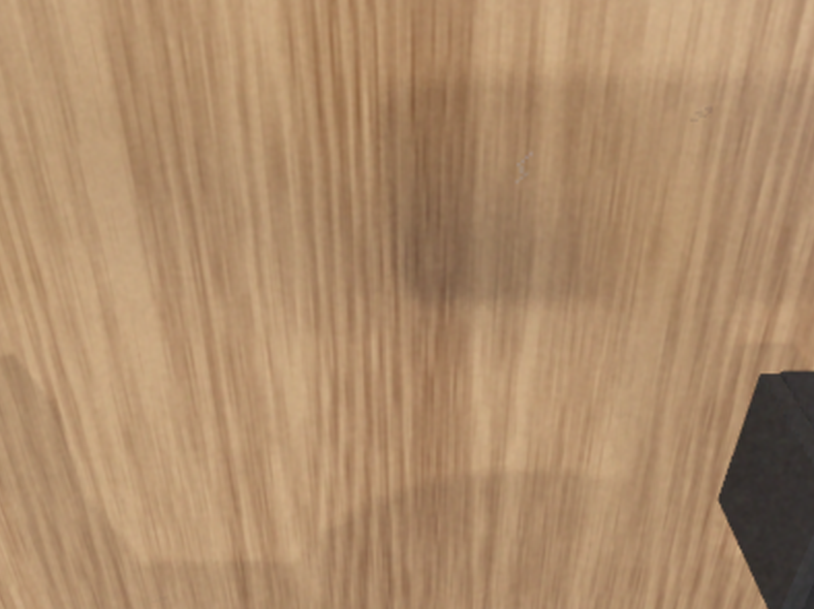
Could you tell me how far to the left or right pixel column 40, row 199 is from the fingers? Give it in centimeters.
3.6 cm to the left

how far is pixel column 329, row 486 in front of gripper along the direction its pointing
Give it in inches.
0.7 in

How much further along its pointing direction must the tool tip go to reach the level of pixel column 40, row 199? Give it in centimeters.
1.9 cm

